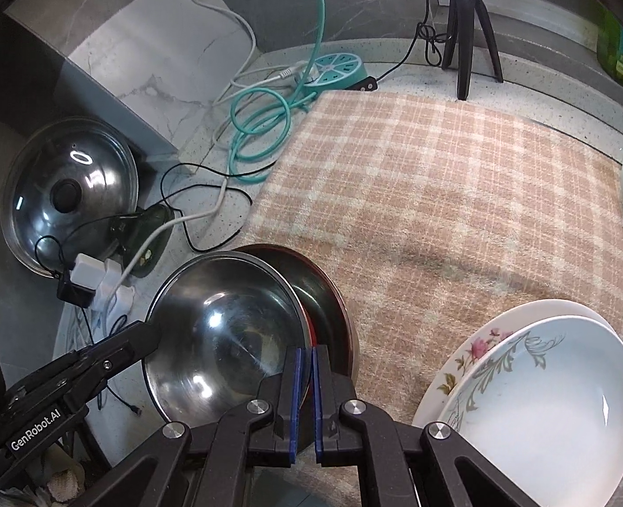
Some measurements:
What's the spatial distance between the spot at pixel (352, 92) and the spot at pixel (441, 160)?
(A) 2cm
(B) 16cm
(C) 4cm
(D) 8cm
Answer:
B
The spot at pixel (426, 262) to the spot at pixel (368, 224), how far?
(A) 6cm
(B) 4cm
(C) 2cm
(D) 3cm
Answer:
A
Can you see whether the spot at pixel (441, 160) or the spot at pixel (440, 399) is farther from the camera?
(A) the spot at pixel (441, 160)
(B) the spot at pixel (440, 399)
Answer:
A
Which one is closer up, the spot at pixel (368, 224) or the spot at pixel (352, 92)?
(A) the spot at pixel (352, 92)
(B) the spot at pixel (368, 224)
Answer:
B
